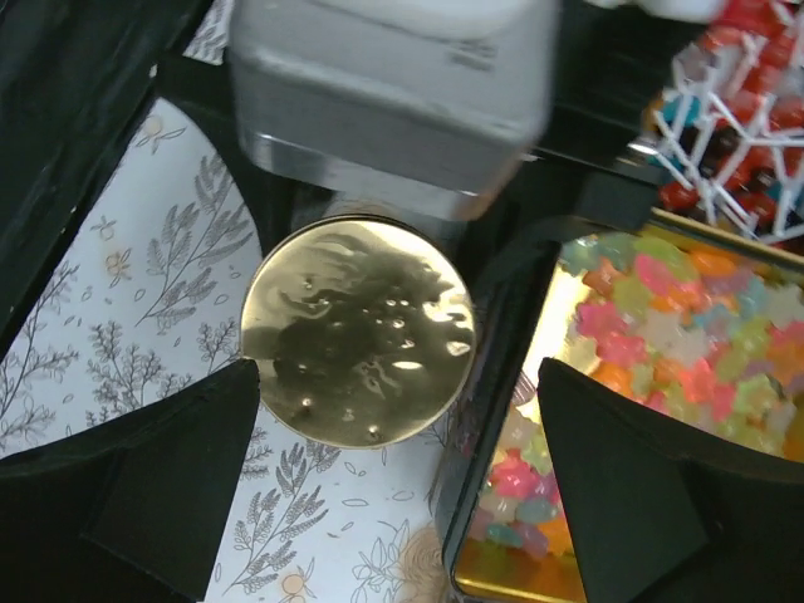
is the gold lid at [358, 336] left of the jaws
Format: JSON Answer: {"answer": true}
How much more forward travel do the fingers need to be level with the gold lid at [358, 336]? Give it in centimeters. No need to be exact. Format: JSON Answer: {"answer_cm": 2}
